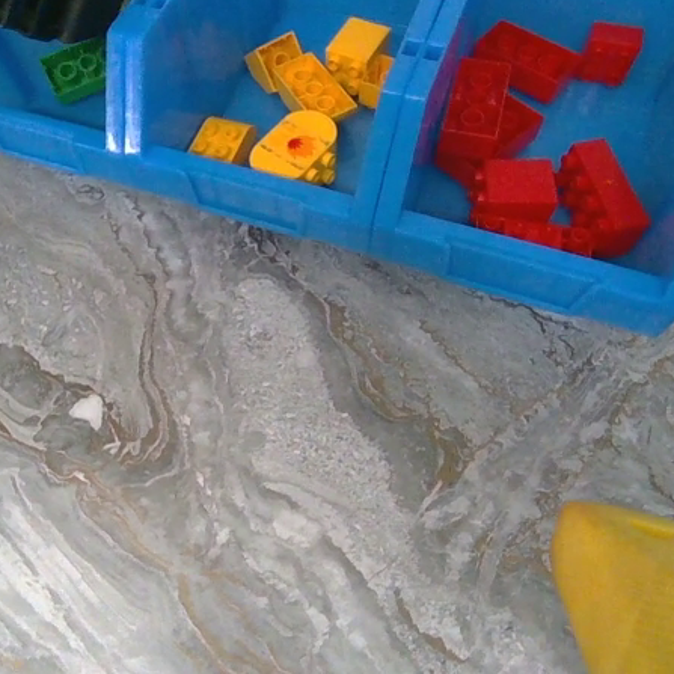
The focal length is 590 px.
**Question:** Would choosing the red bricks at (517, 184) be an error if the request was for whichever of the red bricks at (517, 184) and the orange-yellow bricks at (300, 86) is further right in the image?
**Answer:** No

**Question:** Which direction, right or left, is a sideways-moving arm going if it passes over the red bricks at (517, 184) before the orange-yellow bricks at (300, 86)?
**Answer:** Left

